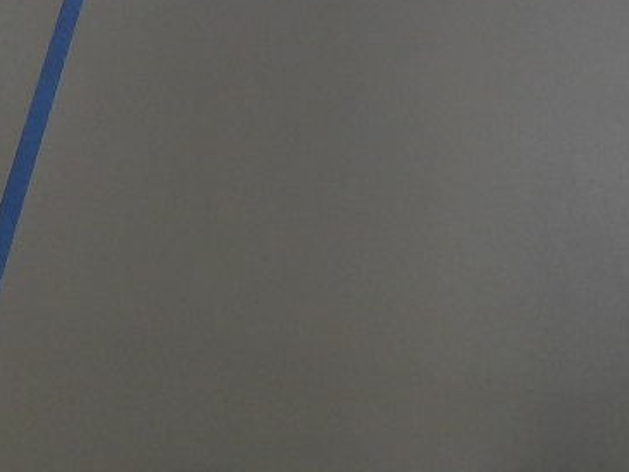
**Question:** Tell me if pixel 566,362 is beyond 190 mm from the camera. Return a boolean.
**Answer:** True

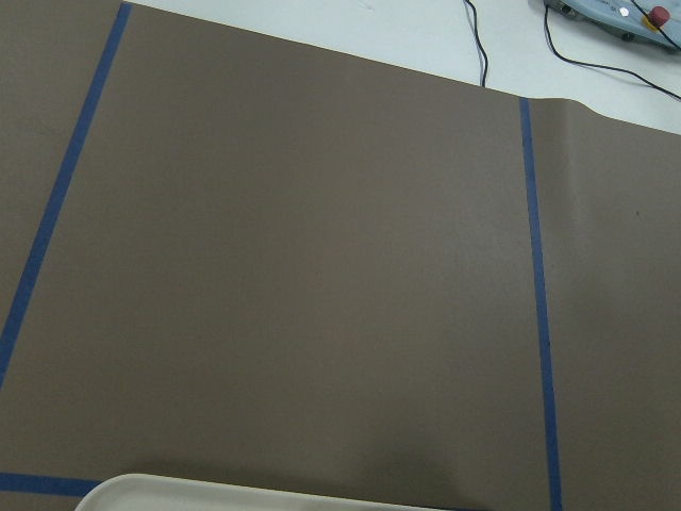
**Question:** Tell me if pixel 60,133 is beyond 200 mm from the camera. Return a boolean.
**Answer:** True

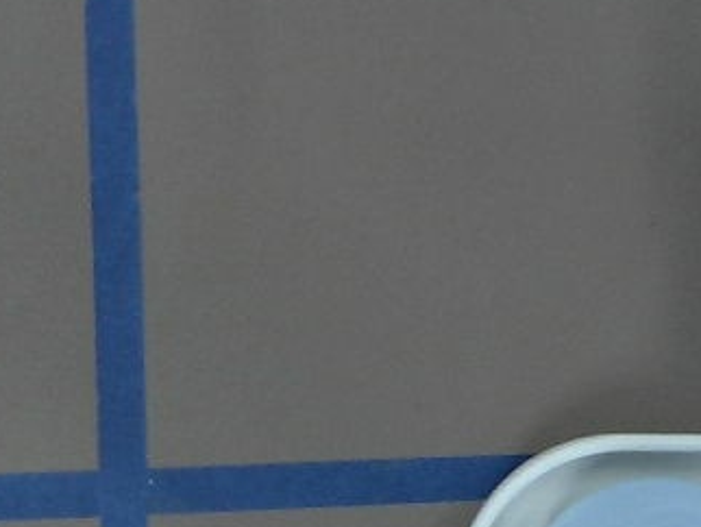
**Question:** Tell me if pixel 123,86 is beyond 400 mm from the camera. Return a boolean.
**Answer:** False

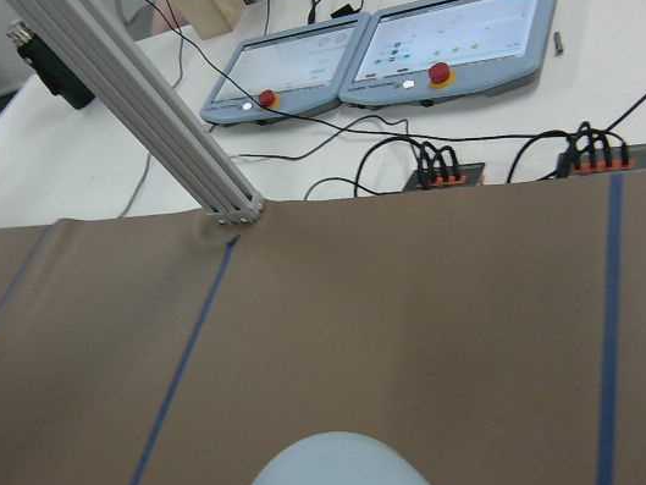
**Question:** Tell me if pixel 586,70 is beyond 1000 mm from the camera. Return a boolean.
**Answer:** False

